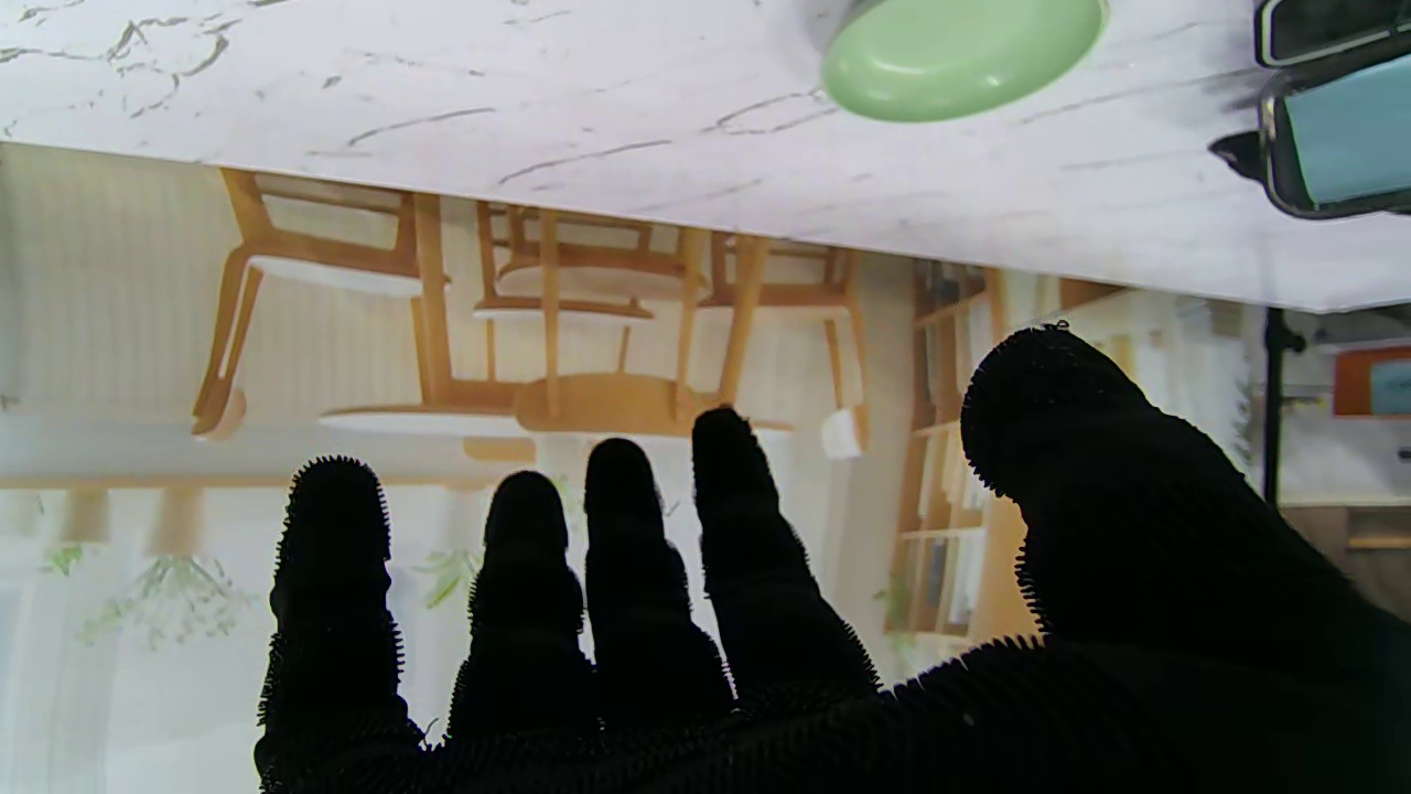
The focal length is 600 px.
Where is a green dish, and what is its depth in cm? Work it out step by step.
Pixel: (933, 58)
Endpoints: (824, 60), (1079, 60)
Apparent size = 1079 - 824 = 255 px
Real size ≈ 10.1 cm
Depth = focal length × real size / apparent size = 600 × 10.1 / 255 = 23.8 cm
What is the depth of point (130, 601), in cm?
43.8
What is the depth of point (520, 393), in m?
0.53
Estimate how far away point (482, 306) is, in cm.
51.3
